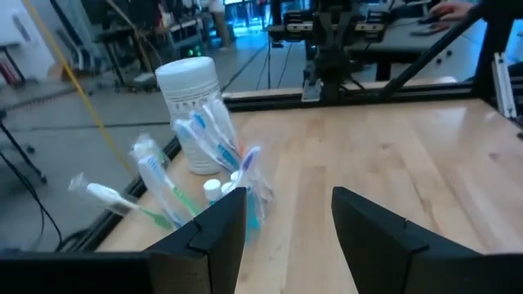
Question: Is the toothbrush at pixel (104,193) less than 17 centimeters from the gripper's fingertips? Write 1 for yes and 0 for no.
Answer: 0

